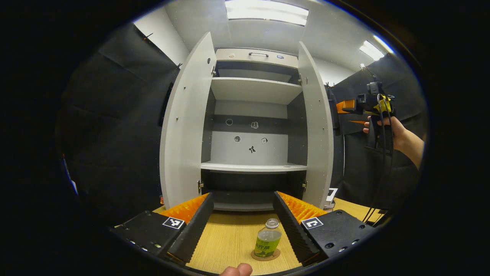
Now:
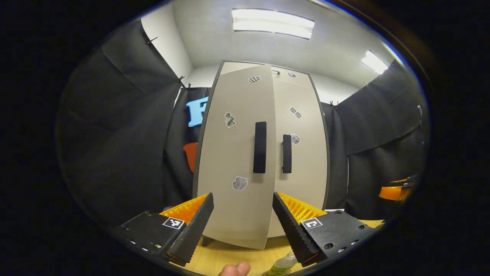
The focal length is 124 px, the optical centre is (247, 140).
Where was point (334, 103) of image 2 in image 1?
[330, 84]
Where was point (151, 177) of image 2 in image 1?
[155, 157]
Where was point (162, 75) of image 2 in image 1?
[161, 65]
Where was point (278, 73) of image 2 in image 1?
[266, 55]
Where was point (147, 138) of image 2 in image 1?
[150, 122]
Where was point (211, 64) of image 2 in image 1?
hidden
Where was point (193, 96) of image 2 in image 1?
hidden
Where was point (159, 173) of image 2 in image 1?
hidden
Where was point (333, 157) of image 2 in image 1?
hidden
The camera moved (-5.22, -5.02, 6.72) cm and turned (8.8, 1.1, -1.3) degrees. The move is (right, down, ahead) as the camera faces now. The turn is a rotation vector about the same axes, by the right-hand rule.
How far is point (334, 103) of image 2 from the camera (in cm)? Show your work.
In image 1: (330, 84)
Lens distortion: too large to triangulate
Depth by eye ~ 111.9 cm
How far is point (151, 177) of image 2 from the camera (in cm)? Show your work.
In image 1: (155, 157)
Lens distortion: too large to triangulate
Depth by eye ~ 65.0 cm
